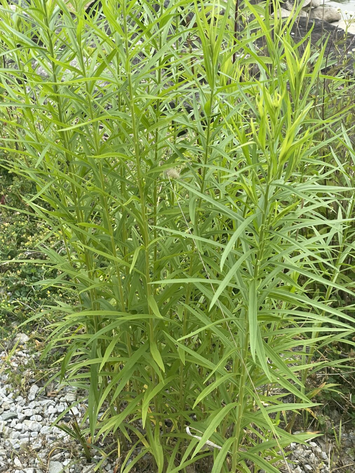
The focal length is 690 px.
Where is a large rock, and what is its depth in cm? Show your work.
Pixel: (325, 13)
Edge pixels: (309, 12), (341, 15)
Span in pixels = sqrt((341 - 309)^2 + (15 - 12)^2) = 32 px
Actual span ≈ 21.0 cm
Depth = focal length * actual span / span in pixels = 690 * 21.0 / 32 = 452.8 cm
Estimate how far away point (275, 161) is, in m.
2.031
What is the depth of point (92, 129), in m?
2.187
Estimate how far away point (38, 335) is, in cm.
272.0
